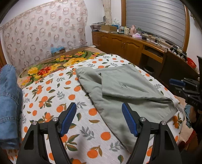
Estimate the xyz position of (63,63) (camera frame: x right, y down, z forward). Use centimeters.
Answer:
(-43.9, -26.7, 87.7)

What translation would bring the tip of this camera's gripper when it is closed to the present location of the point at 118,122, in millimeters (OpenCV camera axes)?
(41, 44, 15)

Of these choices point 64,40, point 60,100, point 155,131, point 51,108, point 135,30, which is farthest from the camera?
point 64,40

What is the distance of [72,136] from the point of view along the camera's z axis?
0.428 feet

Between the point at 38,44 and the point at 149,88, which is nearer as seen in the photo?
the point at 149,88

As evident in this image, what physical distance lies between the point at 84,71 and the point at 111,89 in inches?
4.34

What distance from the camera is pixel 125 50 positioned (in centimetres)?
125.0

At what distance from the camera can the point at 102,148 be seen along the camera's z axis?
0.114 m

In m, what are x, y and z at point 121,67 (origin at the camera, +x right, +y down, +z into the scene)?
(0.090, -0.071, 0.299)

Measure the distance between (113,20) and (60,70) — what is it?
75.06 inches

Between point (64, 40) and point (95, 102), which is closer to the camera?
point (95, 102)

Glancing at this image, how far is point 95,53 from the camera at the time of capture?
1068 millimetres

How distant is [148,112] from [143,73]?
17.2 cm

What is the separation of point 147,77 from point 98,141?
27.4 cm

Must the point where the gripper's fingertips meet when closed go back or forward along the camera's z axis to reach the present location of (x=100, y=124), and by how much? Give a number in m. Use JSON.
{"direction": "forward", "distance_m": 0.021}

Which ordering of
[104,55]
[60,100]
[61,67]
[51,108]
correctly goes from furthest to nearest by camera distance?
[61,67] > [104,55] > [60,100] > [51,108]

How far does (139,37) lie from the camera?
1017 millimetres

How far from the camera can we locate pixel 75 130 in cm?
14.0

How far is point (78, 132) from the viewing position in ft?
0.452

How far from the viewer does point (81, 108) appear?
0.180 meters

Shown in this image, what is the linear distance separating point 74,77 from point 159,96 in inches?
11.02

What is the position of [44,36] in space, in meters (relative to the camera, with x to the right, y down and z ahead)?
(-1.194, -1.067, 1.158)

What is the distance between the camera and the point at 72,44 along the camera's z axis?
1.671 m

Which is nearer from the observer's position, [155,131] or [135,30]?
[155,131]

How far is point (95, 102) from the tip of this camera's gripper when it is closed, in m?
0.047

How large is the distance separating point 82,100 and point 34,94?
190 millimetres

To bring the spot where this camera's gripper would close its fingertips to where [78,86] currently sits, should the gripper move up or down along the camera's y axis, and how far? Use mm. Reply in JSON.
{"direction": "up", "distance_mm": 28}
